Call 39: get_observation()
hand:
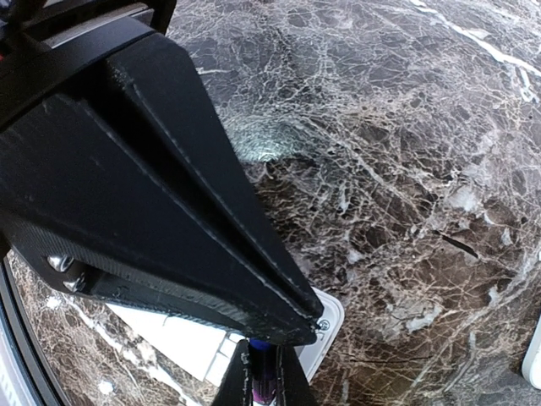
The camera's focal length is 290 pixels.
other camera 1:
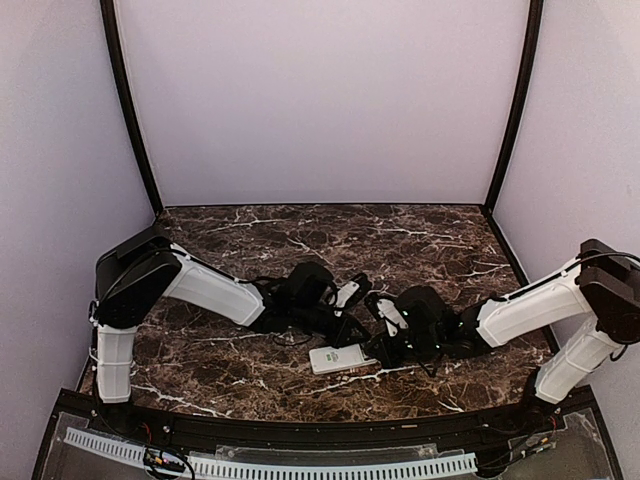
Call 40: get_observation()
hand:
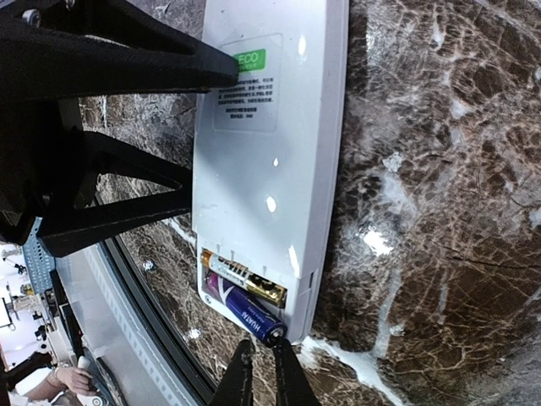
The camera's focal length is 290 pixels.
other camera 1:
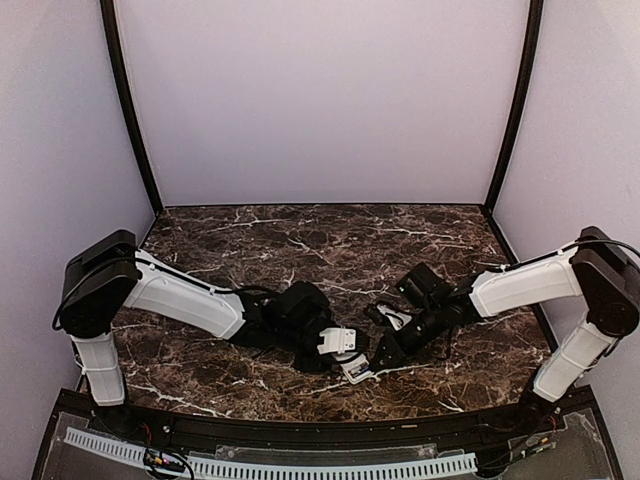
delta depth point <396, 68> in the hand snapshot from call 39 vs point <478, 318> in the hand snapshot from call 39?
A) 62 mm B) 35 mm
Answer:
B)
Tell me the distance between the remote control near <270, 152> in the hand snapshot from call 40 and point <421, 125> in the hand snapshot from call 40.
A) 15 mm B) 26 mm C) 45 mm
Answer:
C)
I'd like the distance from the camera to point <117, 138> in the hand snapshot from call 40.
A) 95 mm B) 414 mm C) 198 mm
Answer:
C)
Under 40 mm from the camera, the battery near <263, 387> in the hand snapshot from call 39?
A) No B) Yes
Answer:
A)
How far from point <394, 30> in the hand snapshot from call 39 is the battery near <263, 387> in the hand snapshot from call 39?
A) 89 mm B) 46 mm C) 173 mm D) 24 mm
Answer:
C)
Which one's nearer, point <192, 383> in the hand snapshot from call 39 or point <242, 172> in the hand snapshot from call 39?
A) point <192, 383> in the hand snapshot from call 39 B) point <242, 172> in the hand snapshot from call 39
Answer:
B)
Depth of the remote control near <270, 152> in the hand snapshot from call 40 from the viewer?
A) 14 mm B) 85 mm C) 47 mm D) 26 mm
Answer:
B)
